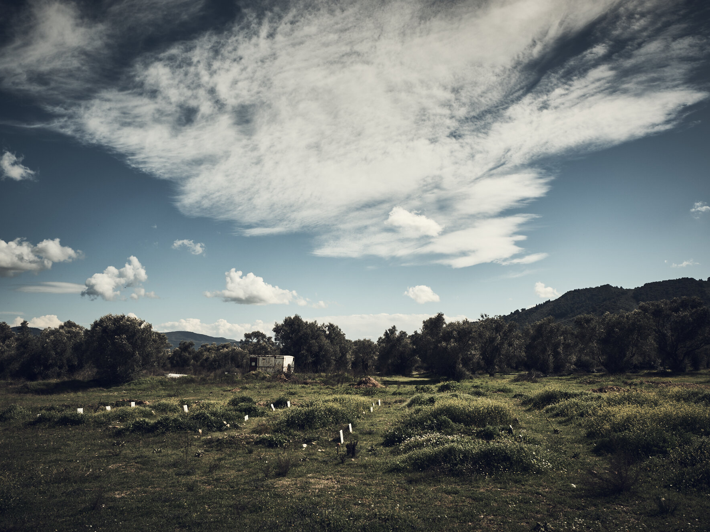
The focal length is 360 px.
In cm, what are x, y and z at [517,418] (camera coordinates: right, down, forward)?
(1065, 1010, 2355)

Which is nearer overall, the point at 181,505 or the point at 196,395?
the point at 181,505

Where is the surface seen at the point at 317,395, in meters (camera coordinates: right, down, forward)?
(-4.16, 14.38, 38.99)

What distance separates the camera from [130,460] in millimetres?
16579

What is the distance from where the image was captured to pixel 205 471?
601 inches

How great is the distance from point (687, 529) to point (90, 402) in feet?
136

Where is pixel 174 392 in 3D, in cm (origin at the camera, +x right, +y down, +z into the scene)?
(-2221, 1558, 4315)

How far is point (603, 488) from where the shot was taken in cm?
1232

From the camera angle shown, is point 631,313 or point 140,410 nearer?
point 140,410

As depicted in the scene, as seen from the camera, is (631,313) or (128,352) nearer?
(128,352)

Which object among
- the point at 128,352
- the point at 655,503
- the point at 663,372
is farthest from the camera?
the point at 663,372

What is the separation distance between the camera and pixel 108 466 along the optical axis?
15674 millimetres

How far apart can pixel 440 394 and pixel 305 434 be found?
18.8 m

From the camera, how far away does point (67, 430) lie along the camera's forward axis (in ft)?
70.5

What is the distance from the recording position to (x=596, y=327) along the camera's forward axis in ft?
245

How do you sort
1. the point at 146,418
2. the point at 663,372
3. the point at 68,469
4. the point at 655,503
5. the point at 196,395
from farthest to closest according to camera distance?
the point at 663,372 > the point at 196,395 > the point at 146,418 > the point at 68,469 > the point at 655,503

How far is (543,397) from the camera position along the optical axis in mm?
29682

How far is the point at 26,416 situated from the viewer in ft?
82.5

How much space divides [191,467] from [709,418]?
24.4 meters

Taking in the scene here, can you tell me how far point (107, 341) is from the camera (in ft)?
171

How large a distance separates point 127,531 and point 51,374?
68670 mm

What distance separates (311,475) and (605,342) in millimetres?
74400

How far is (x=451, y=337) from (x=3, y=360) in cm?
7765
